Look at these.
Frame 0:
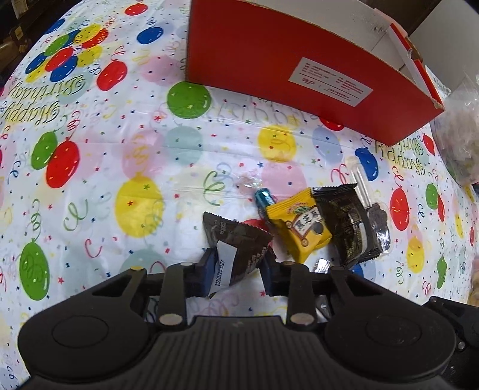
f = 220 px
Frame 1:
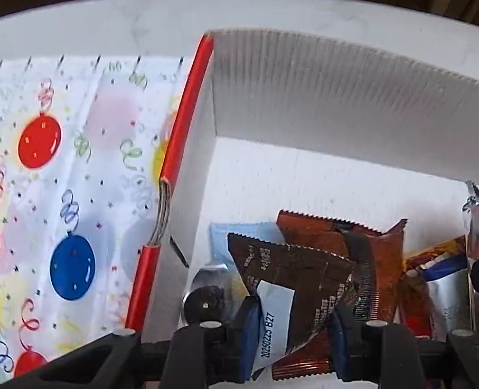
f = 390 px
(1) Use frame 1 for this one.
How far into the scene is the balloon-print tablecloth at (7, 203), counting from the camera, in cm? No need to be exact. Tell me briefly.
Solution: Approximately 27 cm.
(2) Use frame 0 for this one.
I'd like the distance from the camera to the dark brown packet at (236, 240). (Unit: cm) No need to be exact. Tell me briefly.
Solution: It's roughly 14 cm from the lens.
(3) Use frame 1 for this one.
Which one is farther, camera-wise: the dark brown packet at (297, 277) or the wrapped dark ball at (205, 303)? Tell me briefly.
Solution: The wrapped dark ball lies farther out.
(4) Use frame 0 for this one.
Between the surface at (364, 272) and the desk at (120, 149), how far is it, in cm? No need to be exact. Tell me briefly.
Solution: Looks like 26 cm.
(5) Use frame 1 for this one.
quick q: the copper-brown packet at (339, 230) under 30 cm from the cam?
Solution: Yes
